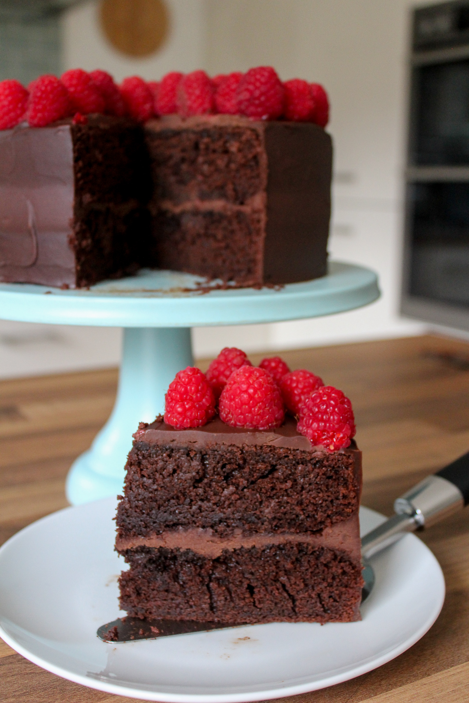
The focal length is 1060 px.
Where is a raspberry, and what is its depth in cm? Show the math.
Pixel: (252, 400)
Opposite edges: (228, 379), (279, 425)
Size in the image = sqrt((279 - 228)**2 + (425 - 379)**2) = 69 px
Actual size ~ 2.5 cm
Distance = focal length * actual size / size in the image = 1060 * 2.5 / 69 = 38.4 cm
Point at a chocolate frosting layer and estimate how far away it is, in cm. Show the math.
Pixel: (237, 540)
Opposite edges: (115, 543), (358, 536)
Size in the image = sqrt((358 - 115)**2 + (543 - 536)**2) = 243 px
Actual size ~ 9.3 cm
Distance = focal length * actual size / size in the image = 1060 * 9.3 / 243 = 40.6 cm
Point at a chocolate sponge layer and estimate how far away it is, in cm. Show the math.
Pixel: (243, 586)
Opposite edges: (119, 581), (359, 586)
Size in the image = sqrt((359 - 119)**2 + (586 - 581)**2) = 240 px
Actual size ~ 9.2 cm
Distance = focal length * actual size / size in the image = 1060 * 9.2 / 240 = 40.6 cm
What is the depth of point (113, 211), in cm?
55.0
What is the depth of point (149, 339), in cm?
52.6
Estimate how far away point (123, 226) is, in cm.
56.2
